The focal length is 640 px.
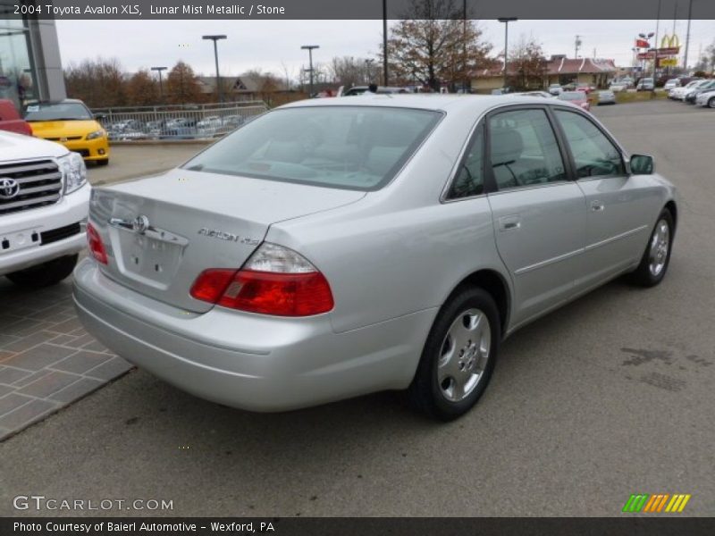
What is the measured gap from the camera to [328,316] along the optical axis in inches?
98.0

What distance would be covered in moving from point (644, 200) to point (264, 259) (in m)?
3.53

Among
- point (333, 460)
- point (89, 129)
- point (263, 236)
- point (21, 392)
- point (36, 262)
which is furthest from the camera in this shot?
point (89, 129)

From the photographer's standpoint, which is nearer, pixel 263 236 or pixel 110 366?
pixel 263 236

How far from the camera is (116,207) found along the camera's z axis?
304cm

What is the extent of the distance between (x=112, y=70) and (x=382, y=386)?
4348 centimetres

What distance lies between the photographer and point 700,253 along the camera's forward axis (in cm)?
650

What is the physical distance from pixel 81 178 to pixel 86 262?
1.79 m

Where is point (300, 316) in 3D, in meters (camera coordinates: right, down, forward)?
(-0.22, 0.19, 2.45)

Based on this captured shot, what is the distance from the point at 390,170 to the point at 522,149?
1.09 meters

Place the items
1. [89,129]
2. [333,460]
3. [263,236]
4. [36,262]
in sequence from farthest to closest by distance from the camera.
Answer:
[89,129] → [36,262] → [333,460] → [263,236]

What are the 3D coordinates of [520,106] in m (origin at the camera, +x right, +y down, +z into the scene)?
(0.97, -0.96, 3.81)

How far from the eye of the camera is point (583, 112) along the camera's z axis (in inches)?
177

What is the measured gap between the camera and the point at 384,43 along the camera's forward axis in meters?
22.2

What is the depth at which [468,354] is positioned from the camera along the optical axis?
10.8ft

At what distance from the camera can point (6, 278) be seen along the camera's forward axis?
18.7 feet

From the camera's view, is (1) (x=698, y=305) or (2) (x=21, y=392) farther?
(1) (x=698, y=305)

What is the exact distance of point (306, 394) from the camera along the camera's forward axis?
2531 millimetres

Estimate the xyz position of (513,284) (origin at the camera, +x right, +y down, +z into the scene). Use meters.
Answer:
(0.84, 0.09, 3.45)

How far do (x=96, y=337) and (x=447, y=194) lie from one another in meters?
1.84

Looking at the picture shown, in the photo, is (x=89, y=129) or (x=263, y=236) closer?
(x=263, y=236)

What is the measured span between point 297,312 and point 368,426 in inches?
40.7

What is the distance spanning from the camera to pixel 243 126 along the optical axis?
4.05 metres
